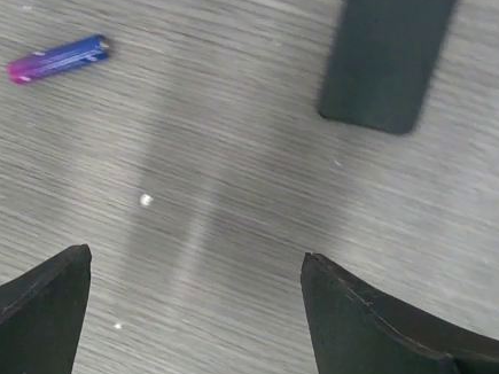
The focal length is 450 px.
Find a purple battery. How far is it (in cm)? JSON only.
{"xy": [57, 59], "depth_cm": 18.2}
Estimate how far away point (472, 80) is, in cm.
16.5
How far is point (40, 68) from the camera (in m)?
0.184
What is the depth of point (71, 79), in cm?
19.2
